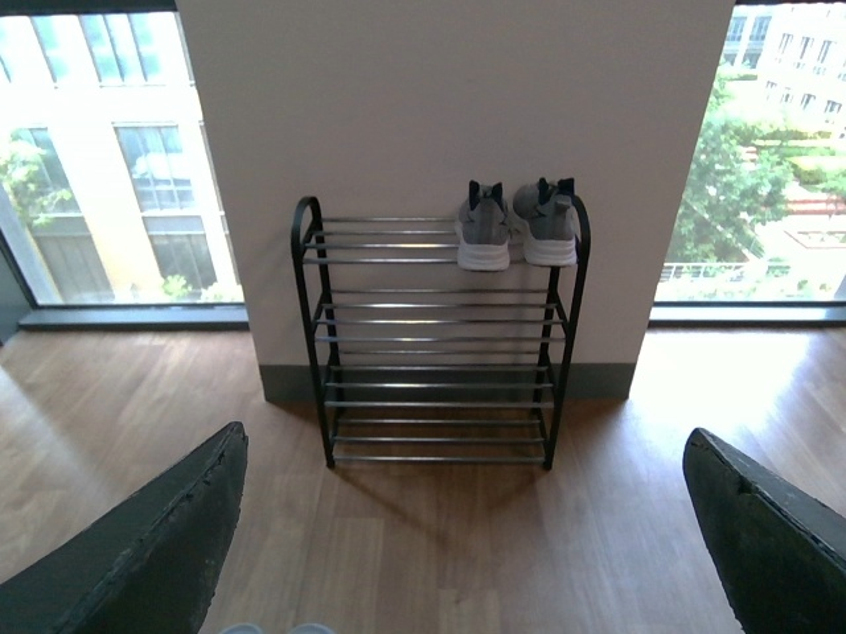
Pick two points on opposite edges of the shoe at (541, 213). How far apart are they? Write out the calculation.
Actual size ≈ 13.8 cm
Edges: (540, 180), (543, 264)
Size in the image = √((543 - 540)² + (264 - 180)²) = 84 px
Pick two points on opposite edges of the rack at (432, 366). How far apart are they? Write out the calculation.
Actual size ≈ 49.9 cm
Edges: (304, 332), (575, 332)
Size in the image = 575 - 304 = 271 px
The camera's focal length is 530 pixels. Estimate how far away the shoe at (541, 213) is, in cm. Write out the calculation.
Distance = focal length · actual size / size in the image = 530 · 13.8 / 84 = 87.1 cm
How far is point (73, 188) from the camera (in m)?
1.406
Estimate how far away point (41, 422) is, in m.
1.216
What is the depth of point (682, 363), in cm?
136.3
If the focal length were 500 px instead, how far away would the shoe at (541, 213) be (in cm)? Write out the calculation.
Distance = focal length · actual size / size in the image = 500 · 13.8 / 84 = 82.1 cm
